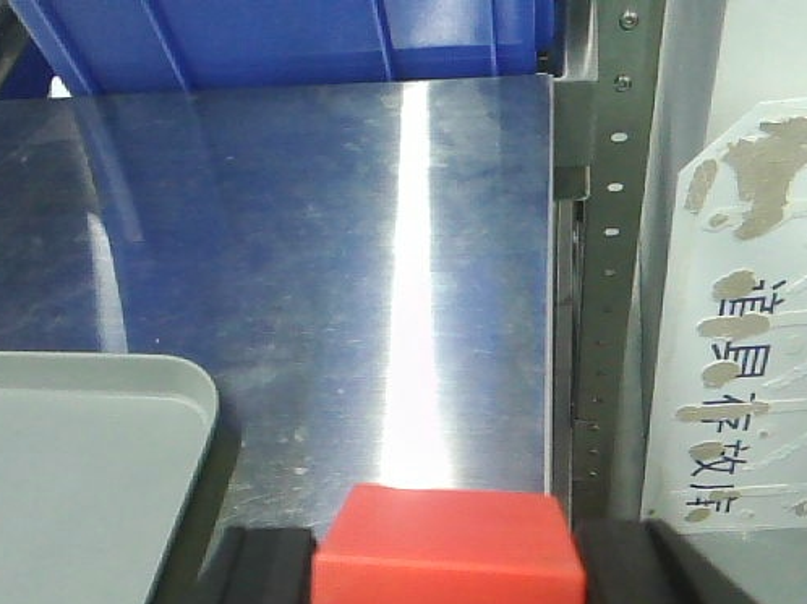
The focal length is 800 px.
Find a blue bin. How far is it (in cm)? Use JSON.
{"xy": [111, 44], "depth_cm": 50.9}
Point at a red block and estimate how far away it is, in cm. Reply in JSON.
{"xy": [449, 591], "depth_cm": 9.8}
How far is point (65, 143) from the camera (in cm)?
49.3
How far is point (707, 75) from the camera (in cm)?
73.4
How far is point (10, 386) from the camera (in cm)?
34.7
